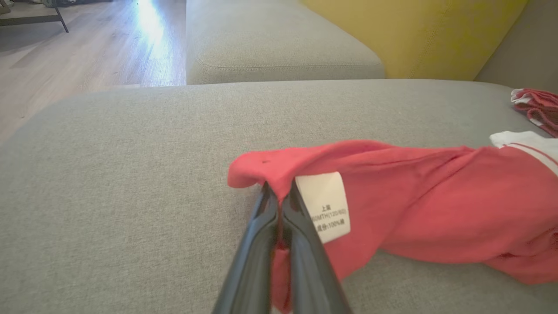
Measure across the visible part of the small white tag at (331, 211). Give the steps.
Physical size ~ 3.1 cm
Edges: (316, 175), (342, 235)
Apparent size = sqrt((342 - 316)**2 + (235 - 175)**2) = 65 px
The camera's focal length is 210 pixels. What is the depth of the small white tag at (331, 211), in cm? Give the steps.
Distance = focal length * physical size / apparent size = 210 * 3.1 / 65 = 10.0 cm
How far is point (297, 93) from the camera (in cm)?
33.8
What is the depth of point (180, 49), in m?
1.414
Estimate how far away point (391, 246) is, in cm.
16.3
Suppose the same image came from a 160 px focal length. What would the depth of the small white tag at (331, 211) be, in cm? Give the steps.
Distance = focal length * physical size / apparent size = 160 * 3.1 / 65 = 7.6 cm
